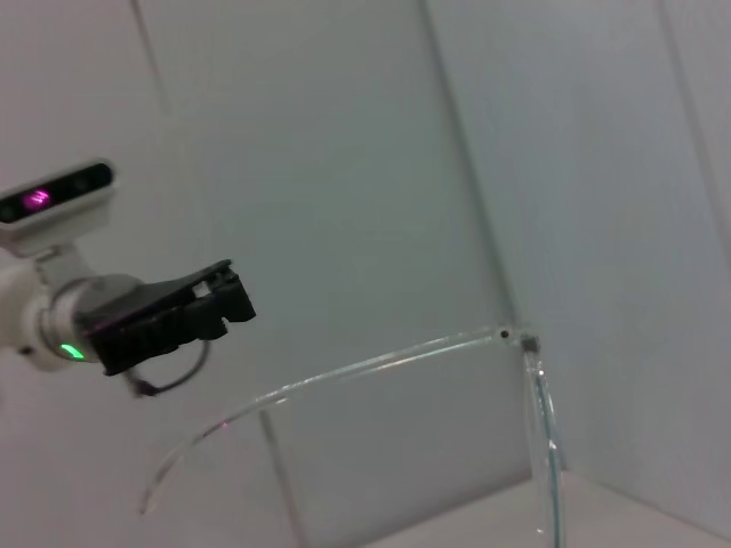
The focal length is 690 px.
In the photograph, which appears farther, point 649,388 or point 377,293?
point 377,293

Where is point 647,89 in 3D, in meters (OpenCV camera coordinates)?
(0.234, -0.159, 0.598)

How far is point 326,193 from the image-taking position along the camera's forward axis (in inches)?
35.35

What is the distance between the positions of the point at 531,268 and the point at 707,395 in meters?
0.278

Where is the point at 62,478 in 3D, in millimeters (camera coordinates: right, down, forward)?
(-358, 235, 804)

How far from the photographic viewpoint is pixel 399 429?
93.1cm

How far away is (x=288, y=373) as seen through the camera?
887 millimetres

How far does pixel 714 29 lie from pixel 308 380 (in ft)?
1.960

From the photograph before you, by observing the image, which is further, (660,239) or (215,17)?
(215,17)

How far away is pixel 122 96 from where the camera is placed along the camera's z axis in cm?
82.6

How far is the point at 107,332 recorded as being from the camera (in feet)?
1.384

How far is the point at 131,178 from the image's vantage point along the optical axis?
83.0 cm

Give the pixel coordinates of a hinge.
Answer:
[517, 336]

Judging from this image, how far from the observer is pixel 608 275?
733mm

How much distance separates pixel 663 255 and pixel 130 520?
0.662 meters

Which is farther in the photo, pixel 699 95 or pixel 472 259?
pixel 472 259

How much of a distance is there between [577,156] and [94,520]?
26.79 inches

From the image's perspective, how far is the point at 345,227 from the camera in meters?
0.906
